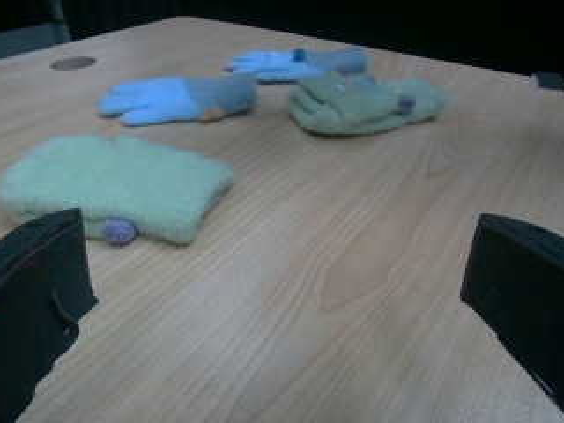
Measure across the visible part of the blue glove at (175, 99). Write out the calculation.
Physical span: about 12.9 cm
Opposite edges: (97, 105), (255, 93)
Span in the image = sqrt((255 - 97)^2 + (105 - 93)^2) = 158 px
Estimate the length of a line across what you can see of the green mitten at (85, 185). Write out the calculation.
Physical span: about 11.4 cm
Opposite edges: (1, 180), (222, 194)
Span in the image = sqrt((222 - 1)^2 + (194 - 180)^2) = 221 px
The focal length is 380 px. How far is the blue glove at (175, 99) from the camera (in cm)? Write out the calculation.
Distance = focal length * physical span / span in the image = 380 * 12.9 / 158 = 31.0 cm
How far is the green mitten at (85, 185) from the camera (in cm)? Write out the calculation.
Distance = focal length * physical span / span in the image = 380 * 11.4 / 221 = 19.6 cm
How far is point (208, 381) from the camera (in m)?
0.13
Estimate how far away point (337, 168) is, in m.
0.24
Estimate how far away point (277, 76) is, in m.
0.36
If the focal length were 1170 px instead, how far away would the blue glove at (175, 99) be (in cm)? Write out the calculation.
Distance = focal length * physical span / span in the image = 1170 * 12.9 / 158 = 95.5 cm
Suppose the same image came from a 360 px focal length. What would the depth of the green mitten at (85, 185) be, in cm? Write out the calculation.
Distance = focal length * physical span / span in the image = 360 * 11.4 / 221 = 18.6 cm
